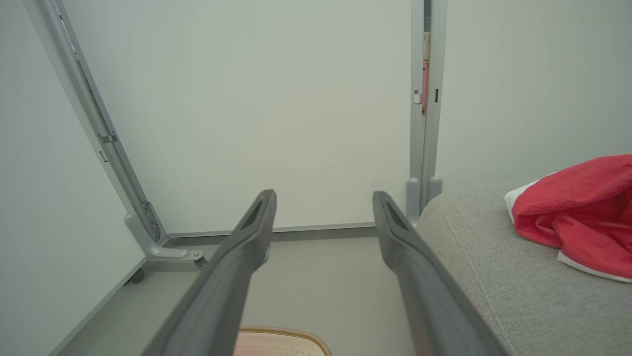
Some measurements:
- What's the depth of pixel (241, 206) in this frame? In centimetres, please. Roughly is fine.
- 87 cm
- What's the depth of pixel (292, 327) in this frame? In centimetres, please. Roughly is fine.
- 62 cm
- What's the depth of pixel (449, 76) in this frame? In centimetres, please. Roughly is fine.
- 63 cm
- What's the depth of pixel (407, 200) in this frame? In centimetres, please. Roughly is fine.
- 79 cm
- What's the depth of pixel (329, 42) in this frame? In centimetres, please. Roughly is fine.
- 63 cm
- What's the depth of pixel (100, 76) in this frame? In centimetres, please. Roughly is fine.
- 72 cm
